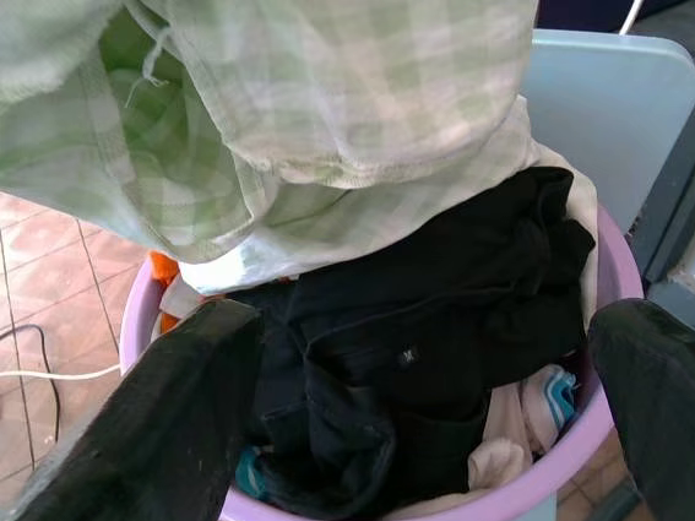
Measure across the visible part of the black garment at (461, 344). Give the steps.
Real span ≈ 21.1 cm
Edge pixels: (255, 432), (579, 295)
Apparent span = √((579 − 255)² + (432 − 295)²) = 352 px
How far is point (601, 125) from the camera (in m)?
0.404
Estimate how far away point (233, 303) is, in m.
0.097
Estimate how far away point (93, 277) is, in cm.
117.9
